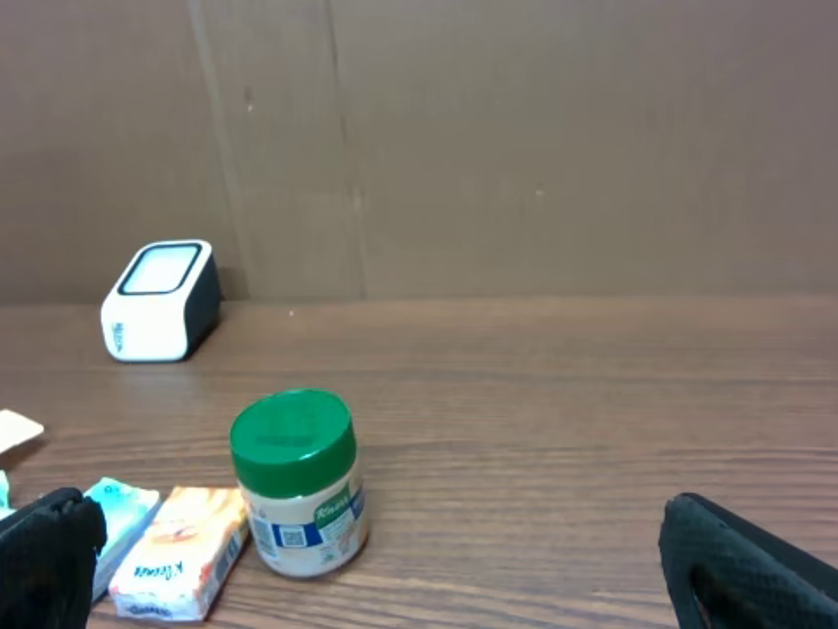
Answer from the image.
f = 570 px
The sideways direction that takes the gripper away from the barcode at (x=262, y=532) is right.
In the image, the sideways direction toward the packet at (x=173, y=573) for the gripper is left.
